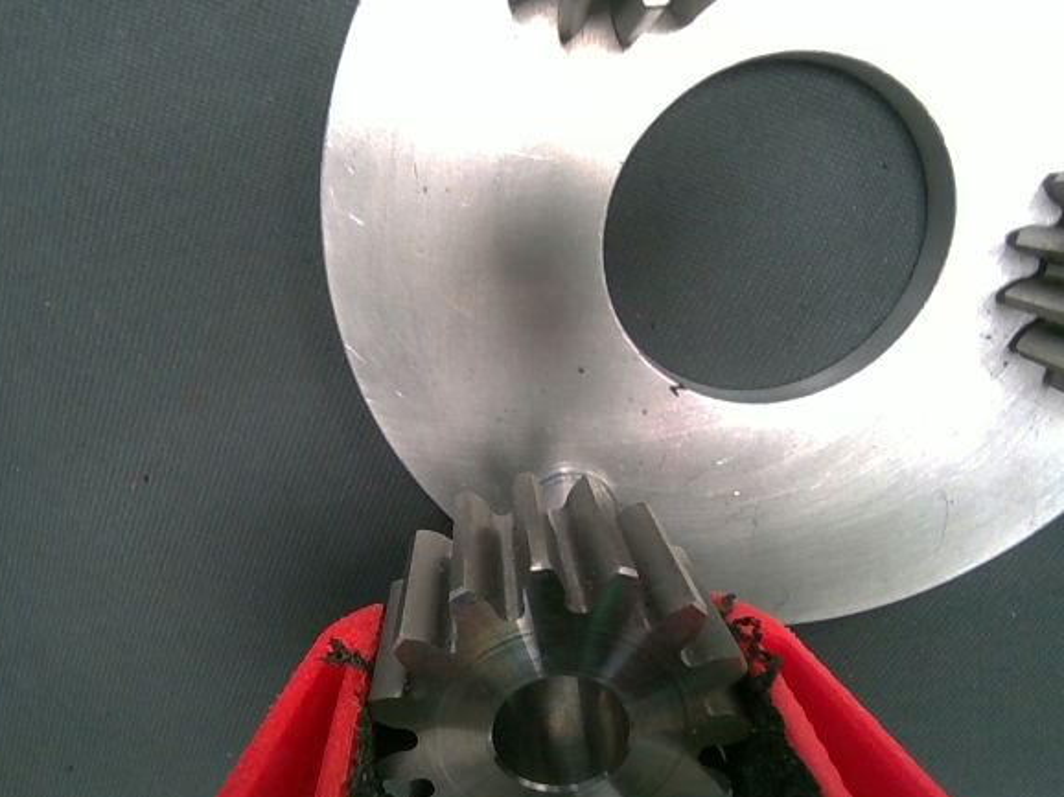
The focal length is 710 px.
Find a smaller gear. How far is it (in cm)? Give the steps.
Pixel: (558, 670)
Edges: (378, 653), (731, 684)
Size in the image = sqrt((731 - 378)**2 + (684 - 653)**2) = 354 px
Physical size ~ 3.9 cm
Distance from the camera = focal length * physical size / size in the image = 710 * 3.9 / 354 = 7.8 cm
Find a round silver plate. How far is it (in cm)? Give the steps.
Pixel: (832, 496)
Edges: (335, 310), (1006, 310)
Size in the image = 1006 - 335 = 671 px
Physical size ~ 10.3 cm
Distance from the camera = focal length * physical size / size in the image = 710 * 10.3 / 671 = 10.9 cm
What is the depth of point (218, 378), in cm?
12.6
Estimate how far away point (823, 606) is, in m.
0.126
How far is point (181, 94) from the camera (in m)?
0.110
